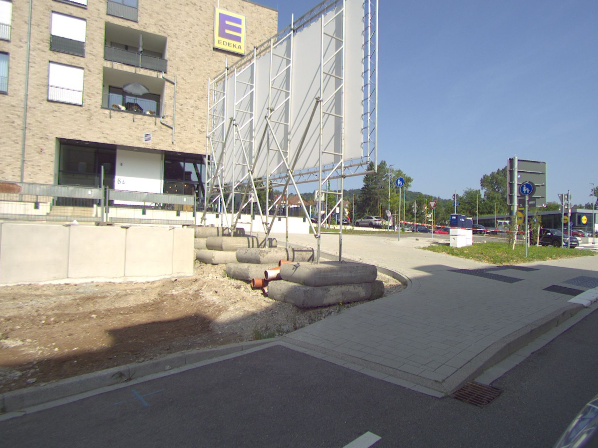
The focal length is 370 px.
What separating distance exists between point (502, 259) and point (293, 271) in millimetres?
8733

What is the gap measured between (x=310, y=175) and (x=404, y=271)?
329 centimetres

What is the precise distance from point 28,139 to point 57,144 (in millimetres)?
2148

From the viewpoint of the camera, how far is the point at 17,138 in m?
22.4

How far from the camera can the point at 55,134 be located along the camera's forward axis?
23284 millimetres

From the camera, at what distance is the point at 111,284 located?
284 inches

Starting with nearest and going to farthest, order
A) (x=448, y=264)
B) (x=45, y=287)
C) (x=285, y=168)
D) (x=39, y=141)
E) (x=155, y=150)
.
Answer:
(x=45, y=287), (x=285, y=168), (x=448, y=264), (x=39, y=141), (x=155, y=150)

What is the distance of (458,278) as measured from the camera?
8.45 meters

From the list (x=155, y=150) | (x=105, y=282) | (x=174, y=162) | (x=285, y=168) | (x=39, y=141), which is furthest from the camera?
(x=174, y=162)

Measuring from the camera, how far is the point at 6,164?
22.2 metres

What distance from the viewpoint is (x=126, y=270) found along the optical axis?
760 centimetres

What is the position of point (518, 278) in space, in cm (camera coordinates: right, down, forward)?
(518, 123, 885)

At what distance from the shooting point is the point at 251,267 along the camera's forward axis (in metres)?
7.13

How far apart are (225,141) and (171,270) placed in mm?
4245

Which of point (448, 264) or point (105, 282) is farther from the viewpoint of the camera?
point (448, 264)

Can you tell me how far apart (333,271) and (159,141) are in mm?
23270

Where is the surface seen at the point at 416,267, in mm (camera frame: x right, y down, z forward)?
(3005, 1062, 9593)

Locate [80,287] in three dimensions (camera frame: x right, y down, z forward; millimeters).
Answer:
(-3968, 1119, 6811)

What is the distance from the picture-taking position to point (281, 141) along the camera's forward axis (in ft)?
28.5

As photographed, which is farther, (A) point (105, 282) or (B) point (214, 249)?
(B) point (214, 249)

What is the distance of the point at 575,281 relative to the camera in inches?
352

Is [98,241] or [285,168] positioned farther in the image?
[285,168]

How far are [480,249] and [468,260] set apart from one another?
347 cm
